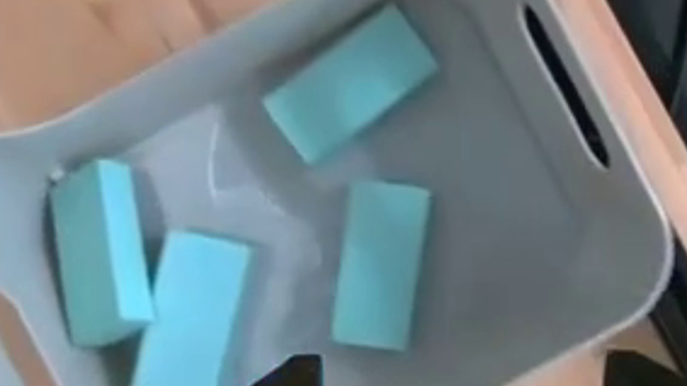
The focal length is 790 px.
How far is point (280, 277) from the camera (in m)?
0.306
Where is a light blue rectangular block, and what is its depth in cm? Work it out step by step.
Location: (105, 287)
Edge pixels: (86, 165), (113, 342)
Size in pixels = √((113 - 86)² + (342 - 165)²) = 179 px
True size ≈ 6.4 cm
Distance from the camera = focal length × true size / size in pixels = 790 × 6.4 / 179 = 28.2 cm
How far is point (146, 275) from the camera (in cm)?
30.0
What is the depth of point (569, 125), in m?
0.262
